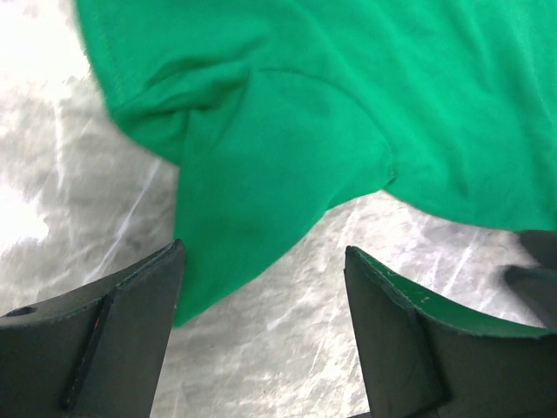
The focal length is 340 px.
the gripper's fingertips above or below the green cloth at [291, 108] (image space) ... Below
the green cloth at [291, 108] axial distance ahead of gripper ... 0.067 m
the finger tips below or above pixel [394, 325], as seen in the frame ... Above
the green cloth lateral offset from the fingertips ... Right 0.012 m
